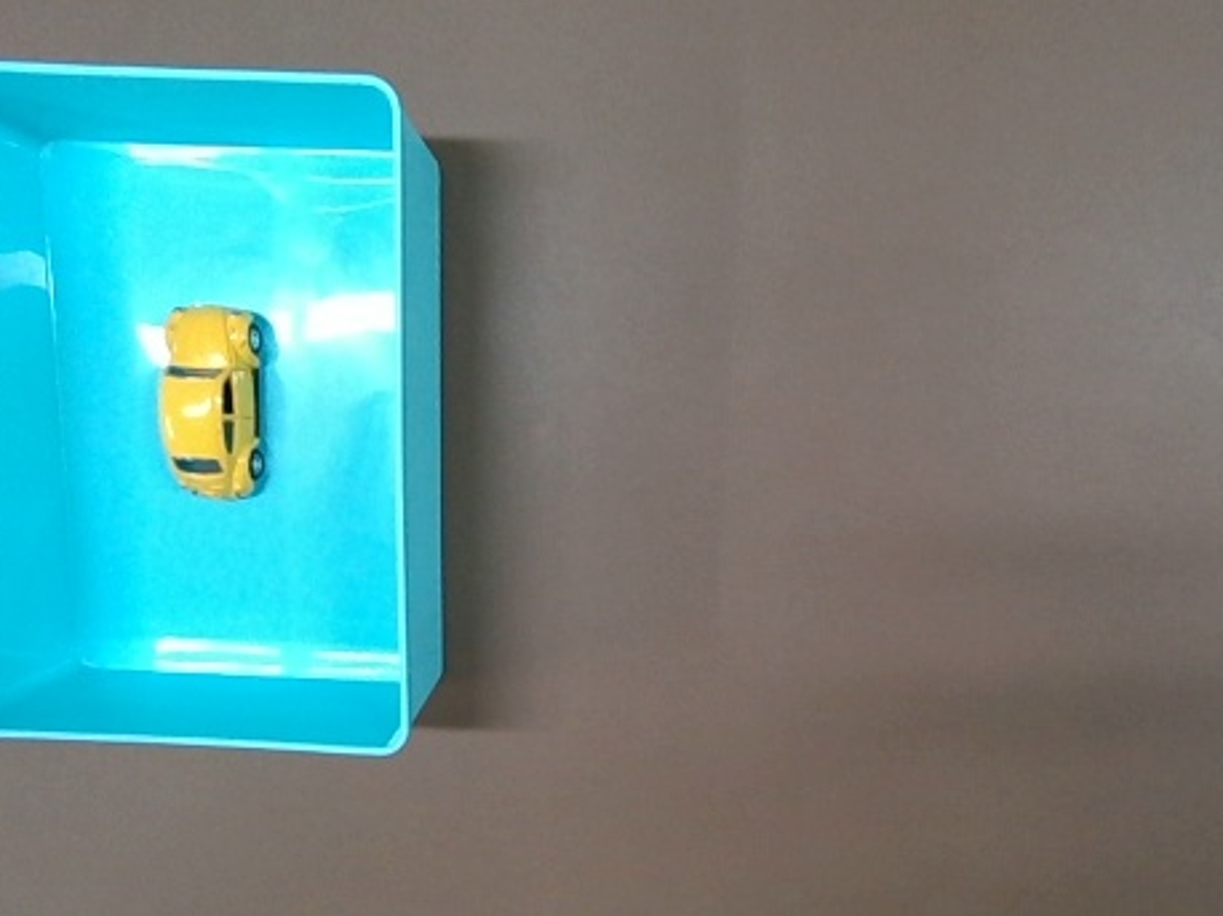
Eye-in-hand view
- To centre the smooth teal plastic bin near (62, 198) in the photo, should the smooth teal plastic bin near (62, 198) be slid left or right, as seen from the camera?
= right
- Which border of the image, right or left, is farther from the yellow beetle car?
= right
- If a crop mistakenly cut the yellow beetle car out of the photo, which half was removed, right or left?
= left
